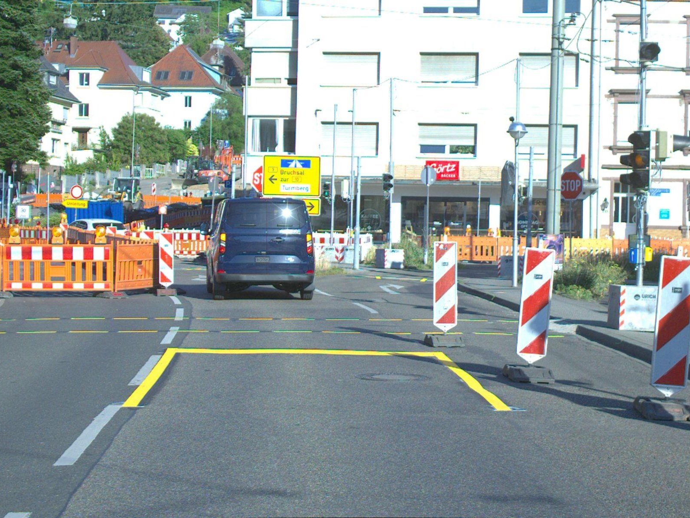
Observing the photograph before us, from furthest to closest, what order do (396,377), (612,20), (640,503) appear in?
(612,20) → (396,377) → (640,503)

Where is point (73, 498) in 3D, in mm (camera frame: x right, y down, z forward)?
(-1501, 1317, 8187)

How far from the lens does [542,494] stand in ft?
27.6

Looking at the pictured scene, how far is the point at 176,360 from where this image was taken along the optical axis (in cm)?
1595

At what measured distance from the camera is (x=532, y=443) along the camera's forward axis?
10.3m

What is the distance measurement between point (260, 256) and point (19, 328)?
7437mm

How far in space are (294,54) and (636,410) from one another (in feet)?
176

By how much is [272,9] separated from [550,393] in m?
52.9

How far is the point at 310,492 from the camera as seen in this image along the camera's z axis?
8.47m

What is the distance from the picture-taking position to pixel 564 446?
33.2ft

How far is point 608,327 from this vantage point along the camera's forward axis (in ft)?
68.9

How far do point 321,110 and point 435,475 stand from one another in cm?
5544

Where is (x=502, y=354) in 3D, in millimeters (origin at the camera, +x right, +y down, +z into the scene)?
(1878, 1130, 17589)

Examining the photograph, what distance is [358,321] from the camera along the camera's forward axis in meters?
22.5

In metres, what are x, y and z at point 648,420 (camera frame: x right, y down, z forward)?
(2.41, 1.27, 11.74)

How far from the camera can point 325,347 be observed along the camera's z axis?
58.4 feet

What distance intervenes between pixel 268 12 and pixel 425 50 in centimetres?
737

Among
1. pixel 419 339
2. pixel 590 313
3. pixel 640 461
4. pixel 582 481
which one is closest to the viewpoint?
pixel 582 481

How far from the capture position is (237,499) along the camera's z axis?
820 centimetres

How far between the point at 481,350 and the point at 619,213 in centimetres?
4508

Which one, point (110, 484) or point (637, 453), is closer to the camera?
point (110, 484)

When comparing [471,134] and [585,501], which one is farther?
[471,134]

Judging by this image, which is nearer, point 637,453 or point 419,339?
point 637,453
